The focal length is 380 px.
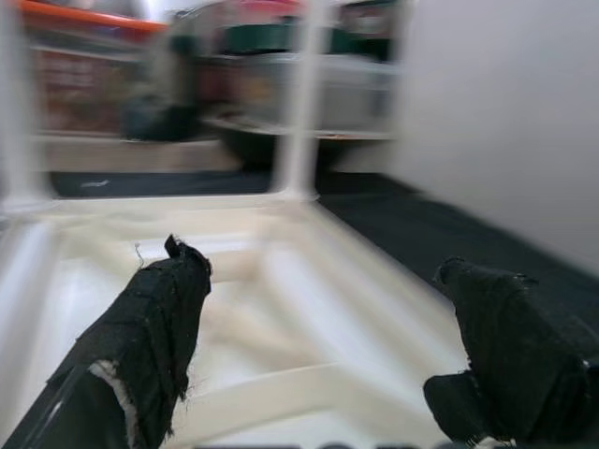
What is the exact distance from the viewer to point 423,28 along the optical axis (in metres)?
0.78

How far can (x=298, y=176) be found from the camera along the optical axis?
0.53m

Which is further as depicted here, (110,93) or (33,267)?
(110,93)

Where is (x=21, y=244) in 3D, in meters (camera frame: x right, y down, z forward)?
(-0.257, 0.017, 0.348)

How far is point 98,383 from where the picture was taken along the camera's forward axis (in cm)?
5.7

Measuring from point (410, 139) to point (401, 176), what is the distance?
0.08 meters

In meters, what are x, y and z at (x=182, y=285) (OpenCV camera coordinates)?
(-0.026, 0.013, 0.083)

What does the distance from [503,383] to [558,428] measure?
1.3 centimetres

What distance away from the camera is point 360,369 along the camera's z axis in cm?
26.0

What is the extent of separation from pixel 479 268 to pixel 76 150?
3.341ft

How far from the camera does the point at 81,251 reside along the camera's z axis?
370 mm

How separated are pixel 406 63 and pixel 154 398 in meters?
0.85

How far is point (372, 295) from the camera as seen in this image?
35.5 centimetres

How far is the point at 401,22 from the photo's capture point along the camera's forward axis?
798 millimetres

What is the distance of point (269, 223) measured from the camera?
0.47 metres

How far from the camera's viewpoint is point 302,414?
235mm

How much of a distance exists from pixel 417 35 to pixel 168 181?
584 mm

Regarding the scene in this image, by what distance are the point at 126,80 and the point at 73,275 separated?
72.2 centimetres

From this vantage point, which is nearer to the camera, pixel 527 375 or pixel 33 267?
pixel 527 375

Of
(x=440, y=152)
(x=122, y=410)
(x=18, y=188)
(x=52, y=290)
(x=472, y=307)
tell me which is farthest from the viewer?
(x=440, y=152)

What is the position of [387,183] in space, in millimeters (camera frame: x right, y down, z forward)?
(177, -88, 816)

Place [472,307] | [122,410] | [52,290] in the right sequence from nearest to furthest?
[122,410], [472,307], [52,290]

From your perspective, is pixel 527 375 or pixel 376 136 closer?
pixel 527 375
